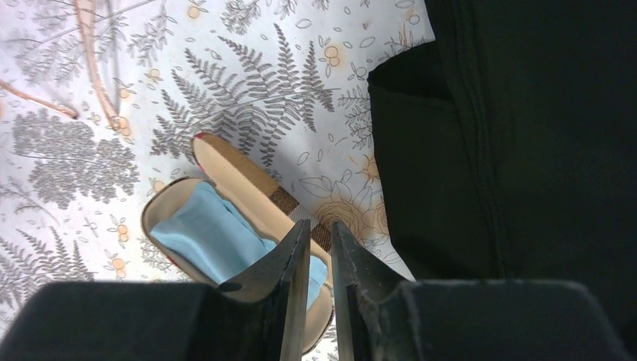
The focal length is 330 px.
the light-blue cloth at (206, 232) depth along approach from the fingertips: 4.4 cm.
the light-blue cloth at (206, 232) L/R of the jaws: Left.
